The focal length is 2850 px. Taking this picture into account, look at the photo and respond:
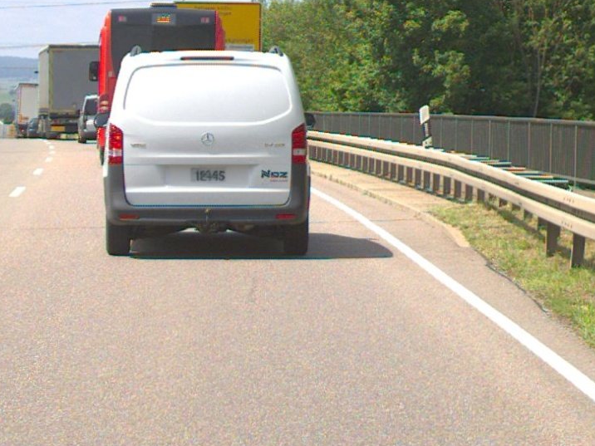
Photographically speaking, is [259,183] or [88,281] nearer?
[88,281]

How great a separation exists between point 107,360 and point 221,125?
29.0 feet

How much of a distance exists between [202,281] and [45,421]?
936cm

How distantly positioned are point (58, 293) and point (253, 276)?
2.48 meters

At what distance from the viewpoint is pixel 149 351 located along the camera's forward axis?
16683 mm

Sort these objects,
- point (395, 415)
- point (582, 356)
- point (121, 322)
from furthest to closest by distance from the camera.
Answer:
point (121, 322) → point (582, 356) → point (395, 415)

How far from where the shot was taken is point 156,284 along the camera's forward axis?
22154 mm

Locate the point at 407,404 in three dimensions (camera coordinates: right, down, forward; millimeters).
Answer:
(537, 877, 13916)

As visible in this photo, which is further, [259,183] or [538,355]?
[259,183]

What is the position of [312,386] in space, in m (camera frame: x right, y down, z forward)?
(0.08, 0.84, 14.67)

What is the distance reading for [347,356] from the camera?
1634 cm

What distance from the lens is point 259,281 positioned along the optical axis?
2258cm

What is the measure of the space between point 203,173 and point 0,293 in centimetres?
398

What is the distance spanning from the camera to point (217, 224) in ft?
83.5

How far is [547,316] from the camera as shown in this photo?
1916cm

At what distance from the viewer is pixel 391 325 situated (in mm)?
18637

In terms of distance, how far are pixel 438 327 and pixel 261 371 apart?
3101mm

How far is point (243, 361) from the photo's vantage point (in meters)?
16.1

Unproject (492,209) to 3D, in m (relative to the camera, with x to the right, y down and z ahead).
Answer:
(2.16, -0.15, 31.65)

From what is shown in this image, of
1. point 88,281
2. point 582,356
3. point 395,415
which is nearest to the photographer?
point 395,415

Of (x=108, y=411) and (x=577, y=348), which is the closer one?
(x=108, y=411)

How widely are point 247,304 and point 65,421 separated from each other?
23.5ft

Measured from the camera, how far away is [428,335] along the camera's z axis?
1793 centimetres
